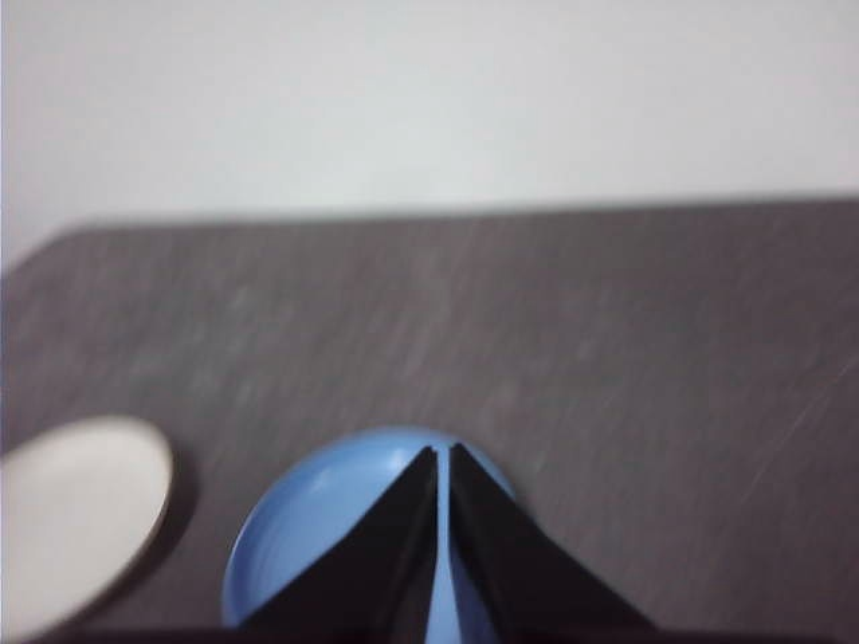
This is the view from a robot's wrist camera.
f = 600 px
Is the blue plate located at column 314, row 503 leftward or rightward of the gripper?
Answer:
Left, judging by the image.
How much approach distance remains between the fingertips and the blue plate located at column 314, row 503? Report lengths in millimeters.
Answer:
Looks like 274mm.
